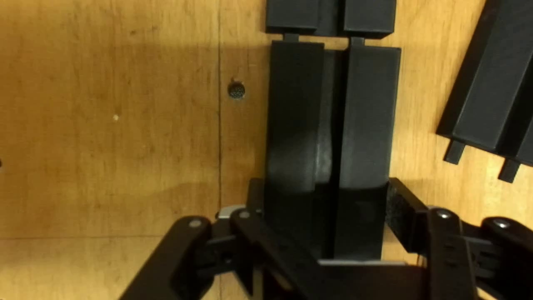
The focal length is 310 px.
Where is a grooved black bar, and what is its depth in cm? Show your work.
Position in the image: (372, 61)
Edges: (341, 151), (390, 154)
Apparent size = sqrt((390 - 341)**2 + (154 - 151)**2) = 49 px
True size ~ 2.5 cm
Distance = focal length * true size / apparent size = 310 * 2.5 / 49 = 15.8 cm
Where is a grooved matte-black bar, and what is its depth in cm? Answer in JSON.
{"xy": [485, 91], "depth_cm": 16.0}
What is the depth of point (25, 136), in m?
0.159
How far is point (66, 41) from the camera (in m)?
0.155
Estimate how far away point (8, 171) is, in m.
0.160
